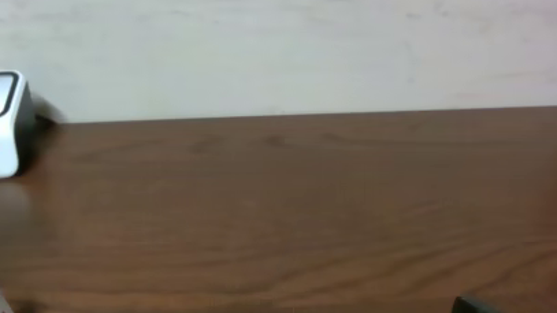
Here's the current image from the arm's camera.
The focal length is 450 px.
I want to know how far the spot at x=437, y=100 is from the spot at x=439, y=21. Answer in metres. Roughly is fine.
~0.11m
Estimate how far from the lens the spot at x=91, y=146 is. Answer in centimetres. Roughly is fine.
52cm or so.
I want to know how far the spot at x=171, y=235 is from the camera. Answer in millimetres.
Roughly 379mm from the viewpoint.
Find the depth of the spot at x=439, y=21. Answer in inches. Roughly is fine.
Estimated at 24in.
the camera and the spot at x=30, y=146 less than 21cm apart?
No
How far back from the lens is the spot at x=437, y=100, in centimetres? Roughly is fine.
Around 67cm.
